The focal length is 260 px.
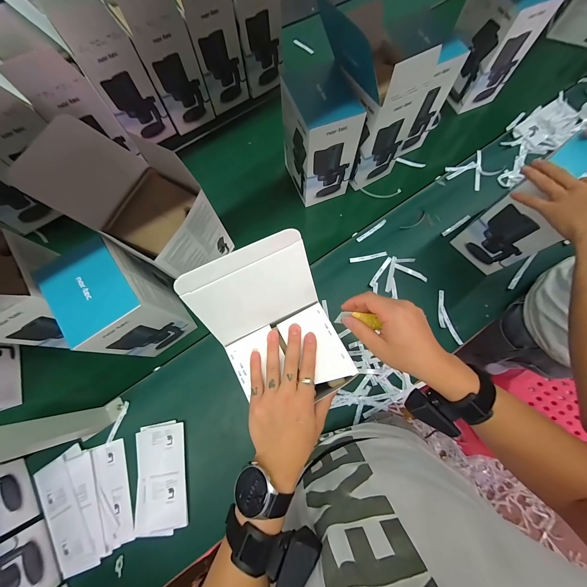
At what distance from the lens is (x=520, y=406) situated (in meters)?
0.311

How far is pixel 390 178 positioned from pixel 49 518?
1.209 meters

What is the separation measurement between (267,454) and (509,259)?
1.956 ft

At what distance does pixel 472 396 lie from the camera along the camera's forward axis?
0.970ft

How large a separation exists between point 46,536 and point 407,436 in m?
0.697

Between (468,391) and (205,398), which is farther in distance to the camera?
(205,398)

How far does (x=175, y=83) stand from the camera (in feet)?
2.082

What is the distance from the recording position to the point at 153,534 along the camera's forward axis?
0.496m

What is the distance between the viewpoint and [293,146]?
58.4 centimetres

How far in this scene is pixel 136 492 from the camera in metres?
0.519

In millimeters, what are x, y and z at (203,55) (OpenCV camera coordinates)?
(-212, -559, 621)

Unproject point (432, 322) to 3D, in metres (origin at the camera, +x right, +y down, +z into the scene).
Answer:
(0.318, 0.066, 0.607)

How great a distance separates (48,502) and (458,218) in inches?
42.33

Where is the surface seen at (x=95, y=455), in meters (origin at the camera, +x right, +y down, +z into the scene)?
(-0.401, 0.328, 0.536)

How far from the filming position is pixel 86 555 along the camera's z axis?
48.1 centimetres

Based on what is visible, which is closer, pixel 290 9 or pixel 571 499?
pixel 571 499

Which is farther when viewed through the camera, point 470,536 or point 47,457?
point 47,457

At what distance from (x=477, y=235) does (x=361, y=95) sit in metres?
0.371

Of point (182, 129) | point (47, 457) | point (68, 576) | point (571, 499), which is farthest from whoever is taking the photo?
point (182, 129)

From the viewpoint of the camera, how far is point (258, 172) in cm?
79.5

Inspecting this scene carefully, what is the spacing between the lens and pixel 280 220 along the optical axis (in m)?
0.848

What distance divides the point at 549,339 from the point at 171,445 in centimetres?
77.2

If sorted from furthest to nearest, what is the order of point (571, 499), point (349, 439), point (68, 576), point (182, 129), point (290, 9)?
point (290, 9) → point (182, 129) → point (68, 576) → point (349, 439) → point (571, 499)
